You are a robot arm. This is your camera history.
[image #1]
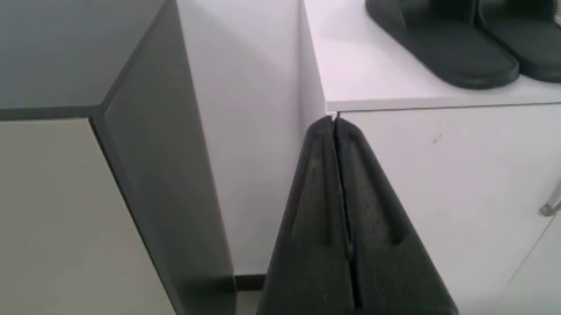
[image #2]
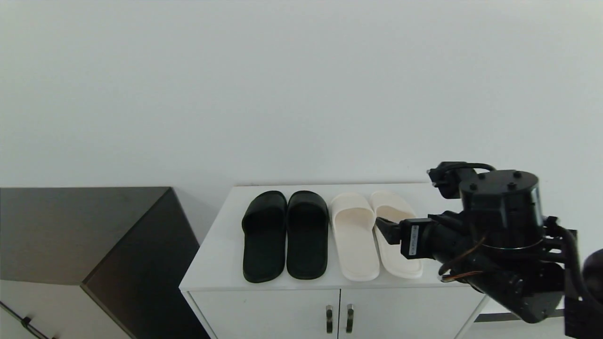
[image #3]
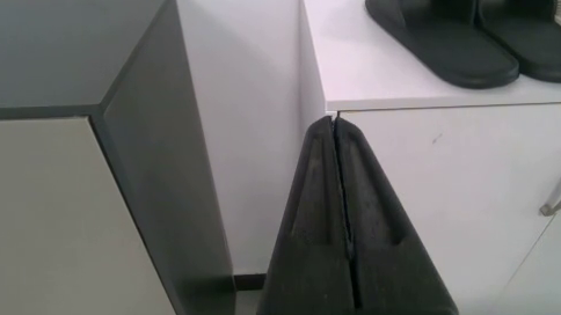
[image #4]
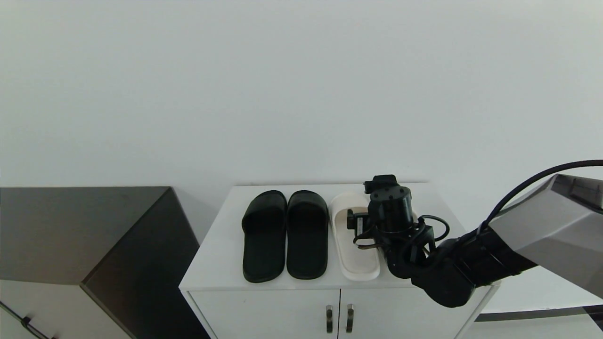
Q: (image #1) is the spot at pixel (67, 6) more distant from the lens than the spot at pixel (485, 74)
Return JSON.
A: {"value": true}
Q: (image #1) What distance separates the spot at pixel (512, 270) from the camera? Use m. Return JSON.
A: {"value_m": 0.45}
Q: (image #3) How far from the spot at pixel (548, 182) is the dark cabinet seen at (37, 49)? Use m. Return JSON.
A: {"value_m": 0.49}
